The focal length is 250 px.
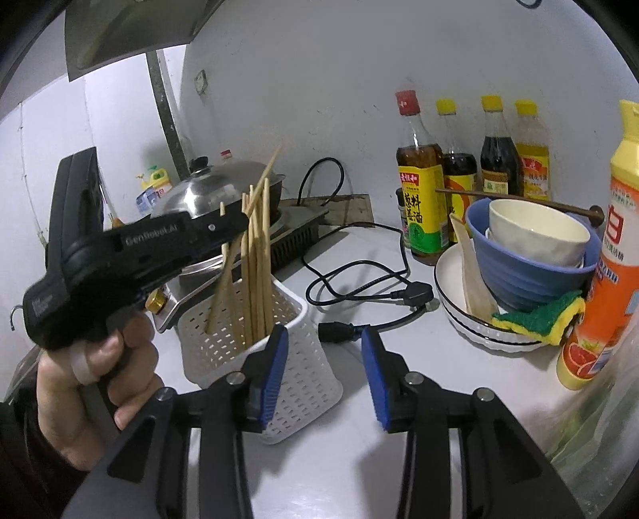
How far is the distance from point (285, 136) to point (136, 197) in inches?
33.26

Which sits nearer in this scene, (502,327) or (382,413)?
(382,413)

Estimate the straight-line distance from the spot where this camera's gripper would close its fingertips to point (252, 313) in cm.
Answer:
10.1

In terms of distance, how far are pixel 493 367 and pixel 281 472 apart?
224 millimetres

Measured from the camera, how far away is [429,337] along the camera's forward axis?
250 millimetres

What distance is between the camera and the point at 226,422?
0.189 feet

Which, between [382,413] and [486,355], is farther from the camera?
[486,355]

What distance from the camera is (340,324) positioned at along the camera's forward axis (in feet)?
0.93

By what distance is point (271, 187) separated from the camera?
0.41 m

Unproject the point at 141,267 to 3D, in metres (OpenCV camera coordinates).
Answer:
(-0.098, 0.000, 0.106)

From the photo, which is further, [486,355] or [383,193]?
[383,193]

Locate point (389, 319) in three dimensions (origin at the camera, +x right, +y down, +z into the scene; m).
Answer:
(0.082, 0.065, 0.295)

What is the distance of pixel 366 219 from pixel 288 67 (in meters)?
0.44

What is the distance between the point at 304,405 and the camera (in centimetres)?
17.7

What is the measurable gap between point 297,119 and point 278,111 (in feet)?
0.25

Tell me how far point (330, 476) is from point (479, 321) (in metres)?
0.18

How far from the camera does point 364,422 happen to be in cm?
18.7

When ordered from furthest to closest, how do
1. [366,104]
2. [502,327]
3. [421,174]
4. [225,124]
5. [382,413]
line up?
[225,124], [366,104], [421,174], [502,327], [382,413]

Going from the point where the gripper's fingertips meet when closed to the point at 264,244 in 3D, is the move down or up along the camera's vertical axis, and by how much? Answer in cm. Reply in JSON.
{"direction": "up", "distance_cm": 5.7}

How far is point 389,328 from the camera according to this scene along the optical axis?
28.2cm

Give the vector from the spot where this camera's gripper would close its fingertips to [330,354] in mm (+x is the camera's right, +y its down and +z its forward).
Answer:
(8, 65, 143)

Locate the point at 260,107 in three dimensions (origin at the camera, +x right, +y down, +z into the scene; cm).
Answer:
(-17.9, -45.7, 58.0)

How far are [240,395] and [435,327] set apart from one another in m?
0.25

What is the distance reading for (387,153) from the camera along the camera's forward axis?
0.44 metres

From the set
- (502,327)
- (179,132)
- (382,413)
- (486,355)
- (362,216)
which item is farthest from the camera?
(179,132)

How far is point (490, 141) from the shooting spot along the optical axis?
25.2 cm

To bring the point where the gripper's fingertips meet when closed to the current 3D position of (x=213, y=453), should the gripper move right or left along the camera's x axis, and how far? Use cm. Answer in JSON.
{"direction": "left", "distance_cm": 3.0}
